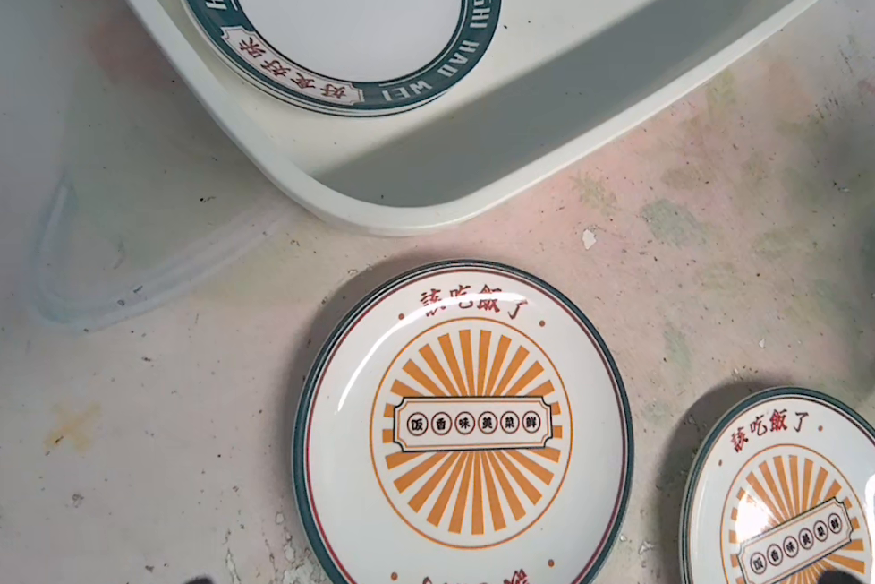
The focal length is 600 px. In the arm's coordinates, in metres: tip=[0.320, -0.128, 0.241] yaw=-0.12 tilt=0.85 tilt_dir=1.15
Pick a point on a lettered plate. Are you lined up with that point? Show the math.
Lettered plate: at (462, 447)
Where the gripper would land if it went straight down: (376, 497)
Error right in the picture ≈ 0.044 m
Error up in the picture ≈ 0.021 m
Picture right, in the arm's axes = (cos(yaw), sin(yaw)) = (cos(-0.12), sin(-0.12)) = (0.993, -0.120)
Picture up, in the arm's axes = (-sin(yaw), cos(yaw)) = (0.120, 0.993)
Move = error right · picture right + error up · picture up = 0.044 · (0.993, -0.120) + 0.021 · (0.120, 0.993) = (0.046, 0.016) m
Target = tip + move = (0.320, -0.128) + (0.046, 0.016) = (0.366, -0.112) m
Distance to move = √(0.046² + 0.016²) = 0.049 m
Lined up (within 0.02 m)? 0.049 ≥ 0.02, so no
